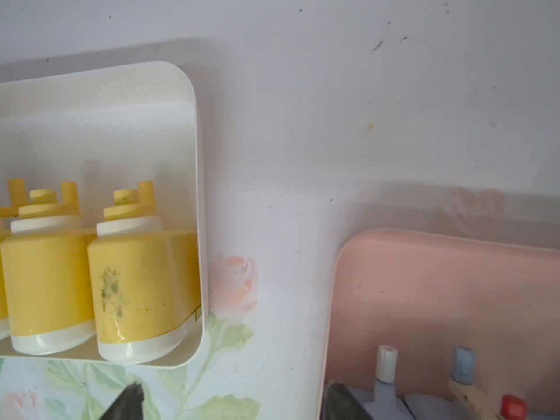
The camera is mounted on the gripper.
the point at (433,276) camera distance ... 0.220 metres
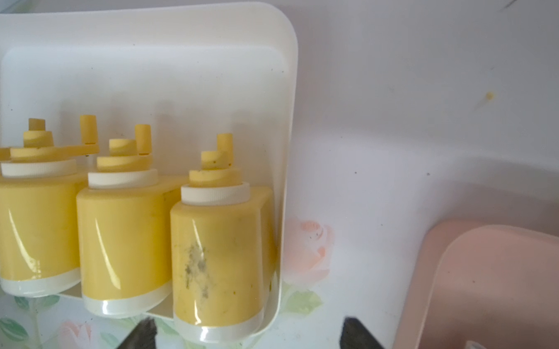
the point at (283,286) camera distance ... 0.211 metres
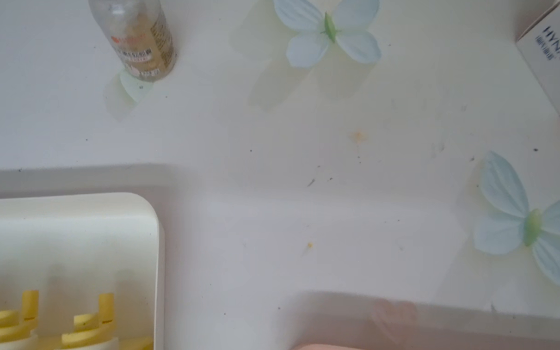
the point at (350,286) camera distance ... 0.254 metres
